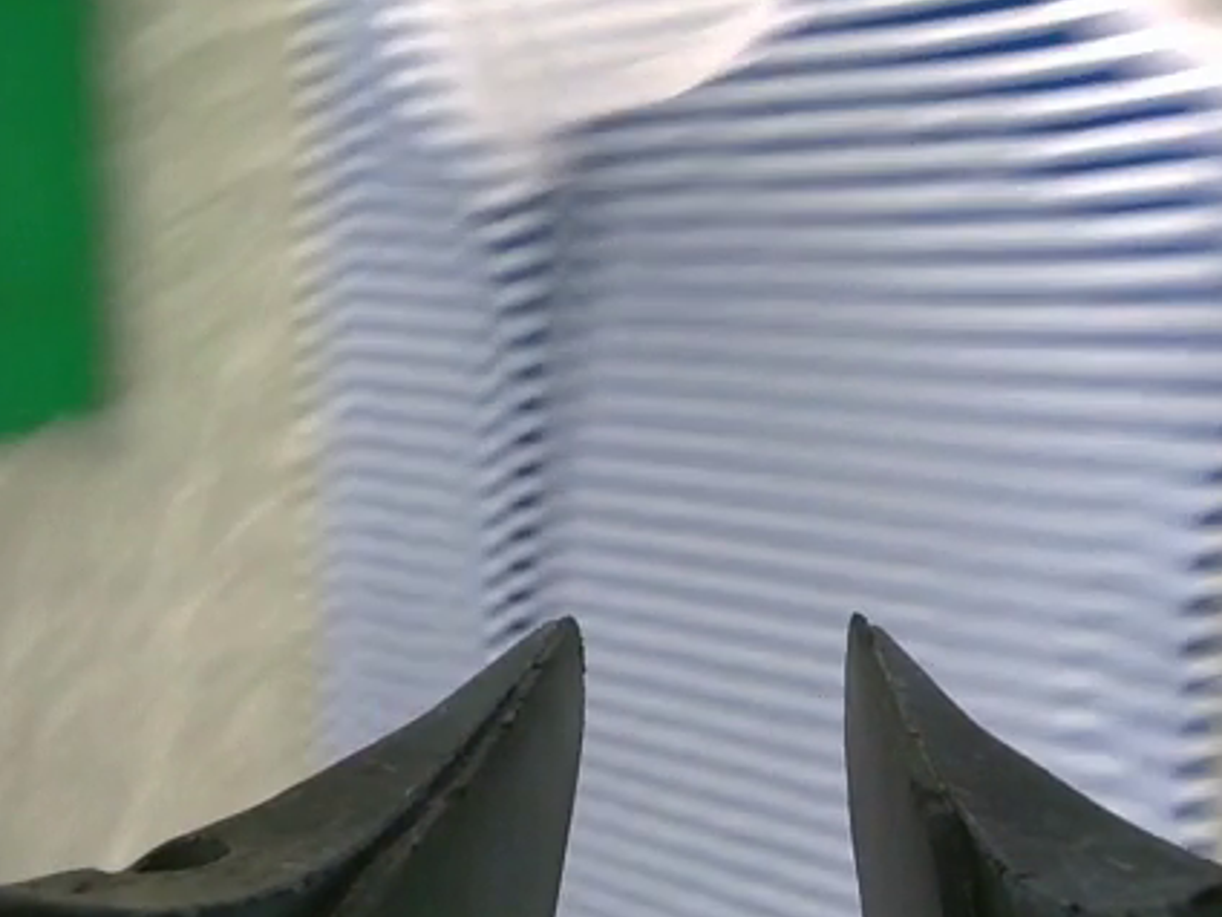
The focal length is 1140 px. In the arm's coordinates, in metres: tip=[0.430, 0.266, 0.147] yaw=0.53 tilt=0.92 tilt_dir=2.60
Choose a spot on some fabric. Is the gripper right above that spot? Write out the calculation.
Fabric: pixel (909, 318)
Spot straight below the gripper: (1044, 536)
Error right in the image ≈ -0.034 m
Error up in the image ≈ 0.051 m
Image right, in the arm's axes = (cos(yaw), sin(yaw)) = (cos(0.53), sin(0.53)) = (0.863, 0.506)
Image up, in the arm's axes = (-sin(yaw), cos(yaw)) = (-0.506, 0.863)
Move = error right * image right + error up * image up = -0.034 * (0.863, 0.506) + 0.051 * (-0.506, 0.863) = (-0.055, 0.027) m
Target = tip + move = (0.430, 0.266) + (-0.055, 0.027) = (0.375, 0.293) m
Length of the move = sqrt((-0.055)^2 + 0.027^2) = 0.061 m
Lined up (within 0.02 m)? 0.061 >= 0.02, so no
